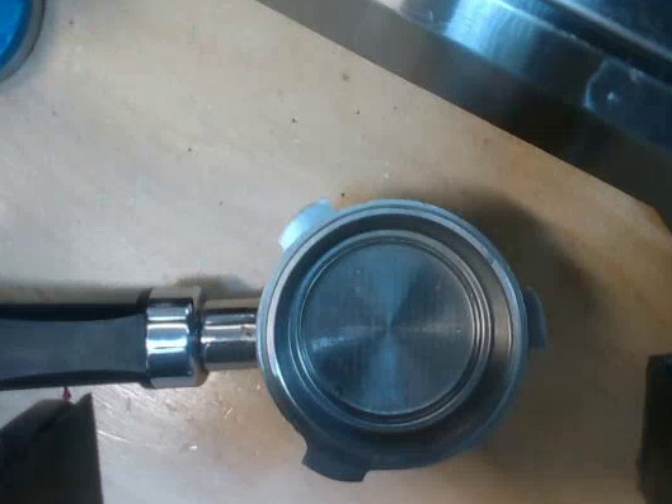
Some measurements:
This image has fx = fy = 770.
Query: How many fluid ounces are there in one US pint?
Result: 16 US fluid ounces
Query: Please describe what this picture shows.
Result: The picture shows a metal portafilter with a dark handle lying on a pale wooden surface, with part of a shiny metal object visible at the upper right.
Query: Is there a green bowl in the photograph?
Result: No, there is no green bowl in view.
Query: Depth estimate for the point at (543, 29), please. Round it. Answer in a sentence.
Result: Along the camera's viewing axis, the point at (543, 29) is 15 cm out.
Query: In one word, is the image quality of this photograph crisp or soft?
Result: Soft
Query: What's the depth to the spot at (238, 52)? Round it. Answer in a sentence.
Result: From where the picture was taken, the spot at (238, 52) is about 21 cm away.
